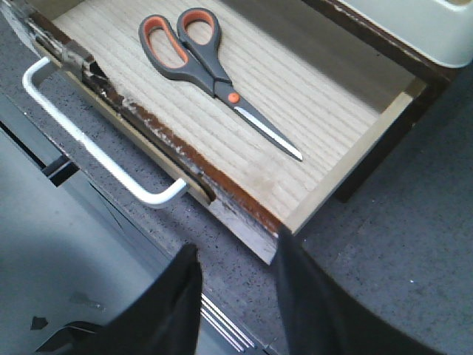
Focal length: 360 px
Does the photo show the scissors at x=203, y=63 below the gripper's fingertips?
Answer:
no
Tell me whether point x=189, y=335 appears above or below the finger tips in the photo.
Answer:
below
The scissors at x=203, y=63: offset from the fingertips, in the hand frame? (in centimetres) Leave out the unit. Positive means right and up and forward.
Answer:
-3.2, 4.4, 24.1
